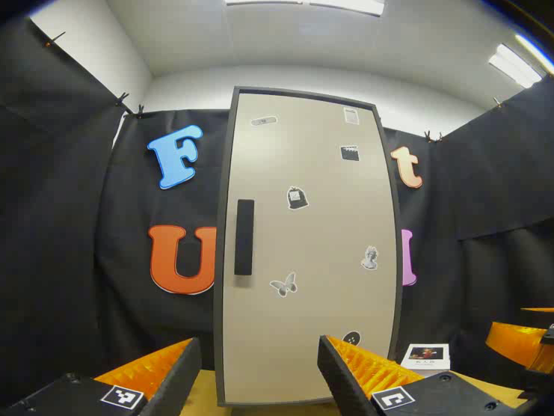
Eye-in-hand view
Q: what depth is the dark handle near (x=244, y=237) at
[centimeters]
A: Maybe 42.6 centimeters.
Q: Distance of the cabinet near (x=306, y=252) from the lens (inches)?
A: The camera is 17.5 inches from the cabinet near (x=306, y=252).
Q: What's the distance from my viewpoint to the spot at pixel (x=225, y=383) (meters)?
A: Around 0.340 meters.
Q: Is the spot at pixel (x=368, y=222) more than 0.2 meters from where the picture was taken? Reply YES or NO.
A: YES
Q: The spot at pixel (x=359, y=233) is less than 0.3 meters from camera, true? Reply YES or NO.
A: NO
